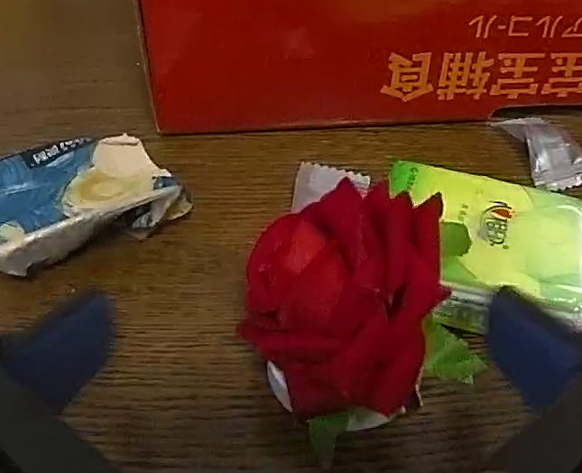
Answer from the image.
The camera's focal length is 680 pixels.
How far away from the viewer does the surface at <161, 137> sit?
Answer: 25.9 cm
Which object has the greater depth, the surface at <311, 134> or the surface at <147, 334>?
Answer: the surface at <311, 134>
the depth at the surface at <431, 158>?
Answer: 24.4 cm
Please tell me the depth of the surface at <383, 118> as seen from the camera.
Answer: 25.6 cm
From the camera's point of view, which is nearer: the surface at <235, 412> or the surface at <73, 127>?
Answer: the surface at <235, 412>
